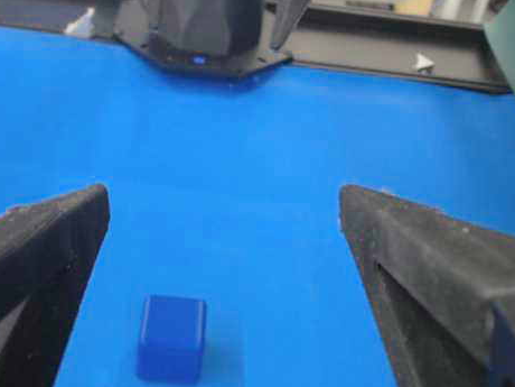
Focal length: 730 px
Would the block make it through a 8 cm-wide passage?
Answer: yes
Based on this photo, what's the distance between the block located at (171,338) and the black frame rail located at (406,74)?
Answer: 49.6 cm
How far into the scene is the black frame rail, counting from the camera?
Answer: 82.4 cm
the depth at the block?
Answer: 44.0 cm
